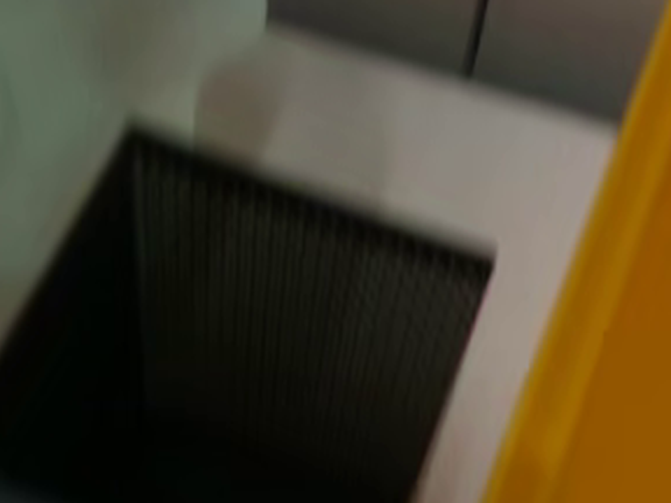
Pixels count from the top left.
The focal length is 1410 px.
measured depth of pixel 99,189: 10 in.
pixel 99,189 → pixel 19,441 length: 2 in.
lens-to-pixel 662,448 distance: 14 in.
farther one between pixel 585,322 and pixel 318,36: Pixel 318,36.
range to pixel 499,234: 15 in.
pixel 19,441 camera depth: 10 in.
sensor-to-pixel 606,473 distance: 14 in.
